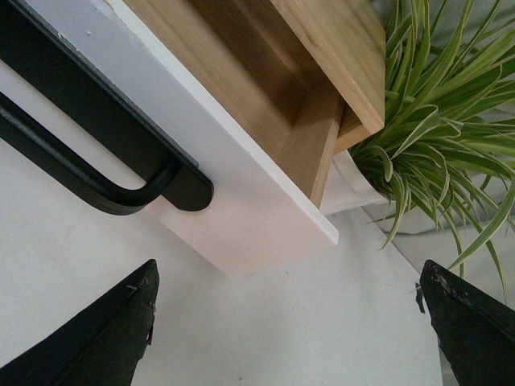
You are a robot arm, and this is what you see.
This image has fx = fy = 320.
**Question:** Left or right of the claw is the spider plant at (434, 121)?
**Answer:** right

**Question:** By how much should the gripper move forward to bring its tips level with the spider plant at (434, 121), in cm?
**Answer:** roughly 19.4 centimeters

